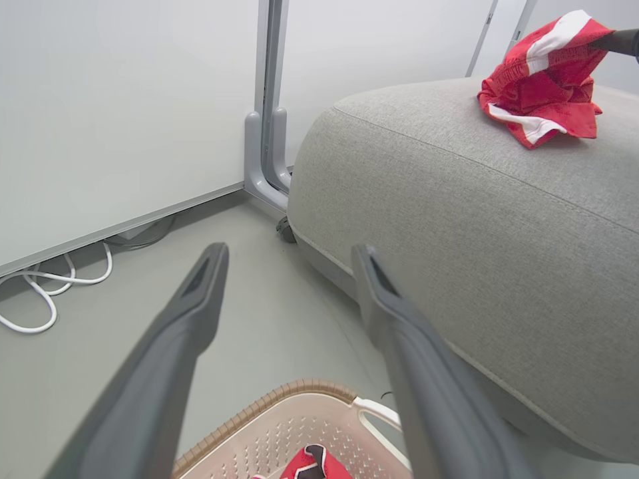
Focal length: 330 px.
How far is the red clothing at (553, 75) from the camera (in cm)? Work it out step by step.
Actual size ≈ 12.0 cm
Edge pixels: (517, 44), (598, 113)
Size in the image = √((598 − 517)² + (113 − 44)²) = 106 px
Distance from the camera = focal length × actual size / size in the image = 330 × 12.0 / 106 = 37.4 cm
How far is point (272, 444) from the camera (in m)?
0.325
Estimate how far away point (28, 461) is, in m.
0.355
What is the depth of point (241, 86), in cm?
64.1
